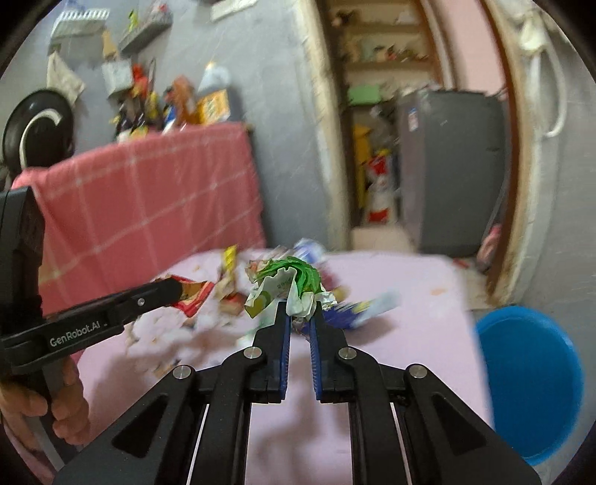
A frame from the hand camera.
[request] Find the distance between the spot at (297, 279) and the camera. In centimetres, please. Format: JSON
[reply] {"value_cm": 12.5}
[request] What is the depth value of the spot at (394, 133) in centimetres? Format: JSON
[reply] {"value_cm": 132.9}
[request] distance from camera to the spot at (367, 373) in centimetres? Format: JSON
[reply] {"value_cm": 6.6}
[request] please estimate depth for the spot at (103, 196)
In centimetres, please. Format: JSON
[reply] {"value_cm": 24.3}
[request] The spot at (199, 358) to the spot at (103, 196), how far in centimetres? Format: JSON
[reply] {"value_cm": 27.2}
[request] Find the real distance, not the image one, between the spot at (394, 133) and the spot at (362, 91). In centimetres, please. Format: JSON
[reply] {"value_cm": 41.2}
[request] The spot at (322, 341) closer than 21 cm to the lens? Format: JSON
[reply] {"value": true}
